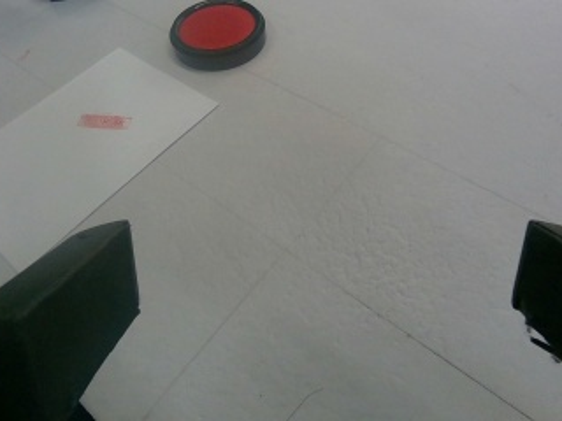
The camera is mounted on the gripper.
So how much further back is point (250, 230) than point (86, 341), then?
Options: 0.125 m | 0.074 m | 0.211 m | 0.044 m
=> 0.125 m
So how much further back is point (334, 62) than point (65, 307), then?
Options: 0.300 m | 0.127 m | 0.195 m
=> 0.195 m
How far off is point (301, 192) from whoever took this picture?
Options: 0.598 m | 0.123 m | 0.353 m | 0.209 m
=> 0.209 m
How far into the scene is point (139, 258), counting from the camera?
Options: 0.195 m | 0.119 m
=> 0.195 m
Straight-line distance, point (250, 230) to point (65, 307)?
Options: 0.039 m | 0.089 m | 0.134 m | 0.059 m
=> 0.134 m
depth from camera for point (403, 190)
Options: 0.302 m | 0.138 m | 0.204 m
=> 0.204 m
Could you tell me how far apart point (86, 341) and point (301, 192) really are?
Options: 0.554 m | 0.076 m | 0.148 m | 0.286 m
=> 0.148 m
